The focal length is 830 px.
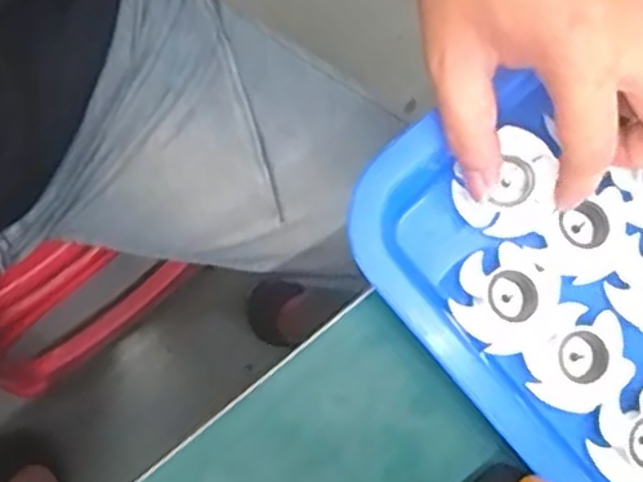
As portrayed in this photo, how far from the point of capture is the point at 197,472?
1.117 ft

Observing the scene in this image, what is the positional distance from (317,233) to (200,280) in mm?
660

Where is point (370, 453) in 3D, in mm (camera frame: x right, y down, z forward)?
(21, 90, 351)

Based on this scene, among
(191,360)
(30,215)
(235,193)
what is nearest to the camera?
(30,215)

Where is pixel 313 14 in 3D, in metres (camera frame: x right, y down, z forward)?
(-0.006, -0.182, 0.679)

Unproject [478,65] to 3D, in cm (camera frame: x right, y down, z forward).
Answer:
(5.8, -6.4, 30.8)

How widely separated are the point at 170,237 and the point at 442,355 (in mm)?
295

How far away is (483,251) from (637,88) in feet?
0.307

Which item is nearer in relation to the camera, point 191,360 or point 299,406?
point 299,406

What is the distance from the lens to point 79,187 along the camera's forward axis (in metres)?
0.523

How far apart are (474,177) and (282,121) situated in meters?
0.233

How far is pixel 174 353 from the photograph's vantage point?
1159 millimetres

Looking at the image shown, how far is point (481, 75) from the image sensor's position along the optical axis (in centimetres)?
31.2

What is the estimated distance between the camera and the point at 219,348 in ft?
3.837

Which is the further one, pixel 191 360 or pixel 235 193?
pixel 191 360

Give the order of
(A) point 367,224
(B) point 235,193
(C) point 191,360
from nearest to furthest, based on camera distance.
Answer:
(A) point 367,224, (B) point 235,193, (C) point 191,360

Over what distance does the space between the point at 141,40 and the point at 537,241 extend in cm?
27.8

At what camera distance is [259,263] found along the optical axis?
1.978ft

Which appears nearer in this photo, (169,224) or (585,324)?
(585,324)

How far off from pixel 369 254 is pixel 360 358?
0.051 metres

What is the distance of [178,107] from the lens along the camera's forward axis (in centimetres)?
51.5

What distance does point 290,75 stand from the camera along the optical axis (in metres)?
0.557

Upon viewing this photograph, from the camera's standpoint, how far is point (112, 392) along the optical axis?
1110 millimetres
